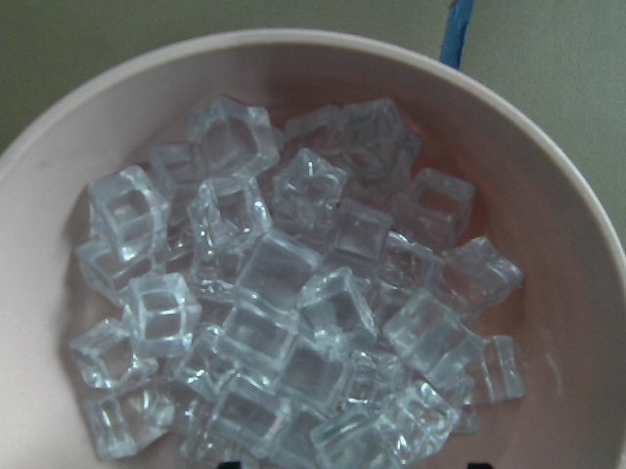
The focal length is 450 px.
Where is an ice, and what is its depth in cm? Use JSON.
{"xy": [131, 212], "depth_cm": 15.6}
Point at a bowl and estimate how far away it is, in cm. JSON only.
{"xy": [542, 215], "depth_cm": 13.8}
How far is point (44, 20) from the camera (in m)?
0.204
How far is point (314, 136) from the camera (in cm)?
15.5
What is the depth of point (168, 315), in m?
0.163
